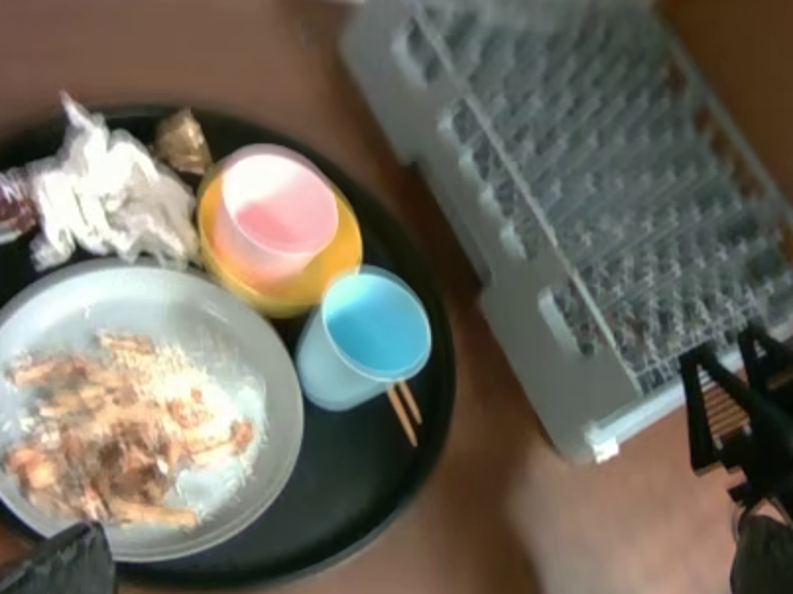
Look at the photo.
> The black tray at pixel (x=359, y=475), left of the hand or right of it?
Left.
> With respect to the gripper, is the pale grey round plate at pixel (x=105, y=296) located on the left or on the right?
Left, as far as I can tell.
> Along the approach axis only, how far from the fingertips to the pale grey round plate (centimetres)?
Around 30 cm to go.
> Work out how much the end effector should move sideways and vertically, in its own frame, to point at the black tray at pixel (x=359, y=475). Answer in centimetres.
It's 5 cm left and 22 cm down.
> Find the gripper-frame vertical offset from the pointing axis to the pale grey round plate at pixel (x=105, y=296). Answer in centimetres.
You'd move 9 cm down.
